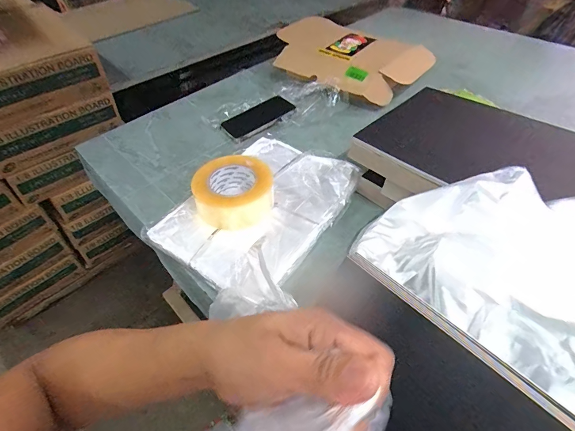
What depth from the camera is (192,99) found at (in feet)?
2.875

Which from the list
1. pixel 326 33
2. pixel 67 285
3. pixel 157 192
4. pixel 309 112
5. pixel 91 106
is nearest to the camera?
pixel 157 192

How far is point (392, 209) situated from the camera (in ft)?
1.739

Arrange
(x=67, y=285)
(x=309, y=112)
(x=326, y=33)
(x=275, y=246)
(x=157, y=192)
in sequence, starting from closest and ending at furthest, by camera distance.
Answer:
(x=275, y=246), (x=157, y=192), (x=309, y=112), (x=326, y=33), (x=67, y=285)

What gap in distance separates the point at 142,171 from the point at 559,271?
68.8 cm

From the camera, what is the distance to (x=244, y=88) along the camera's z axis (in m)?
0.893

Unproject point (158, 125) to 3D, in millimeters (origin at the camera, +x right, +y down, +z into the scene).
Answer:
(-309, -216, 785)

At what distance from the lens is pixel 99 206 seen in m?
1.309

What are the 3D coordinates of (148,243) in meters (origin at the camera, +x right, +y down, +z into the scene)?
(-0.230, 0.046, 0.541)

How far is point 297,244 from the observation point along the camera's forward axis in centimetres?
52.6

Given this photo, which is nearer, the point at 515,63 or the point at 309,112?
the point at 309,112

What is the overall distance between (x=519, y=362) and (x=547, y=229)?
0.149 m

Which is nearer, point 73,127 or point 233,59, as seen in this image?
point 73,127

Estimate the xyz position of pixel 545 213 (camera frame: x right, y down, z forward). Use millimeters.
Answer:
(285, -2, 412)

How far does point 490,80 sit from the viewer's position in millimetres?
923

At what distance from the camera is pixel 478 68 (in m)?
0.953

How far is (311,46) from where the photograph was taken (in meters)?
0.897

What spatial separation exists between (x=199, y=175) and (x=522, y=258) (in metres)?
0.450

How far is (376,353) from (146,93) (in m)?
1.537

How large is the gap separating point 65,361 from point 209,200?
305 mm

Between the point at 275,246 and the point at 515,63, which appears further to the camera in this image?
the point at 515,63

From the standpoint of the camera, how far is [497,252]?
0.428 metres

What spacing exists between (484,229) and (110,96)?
3.931 feet
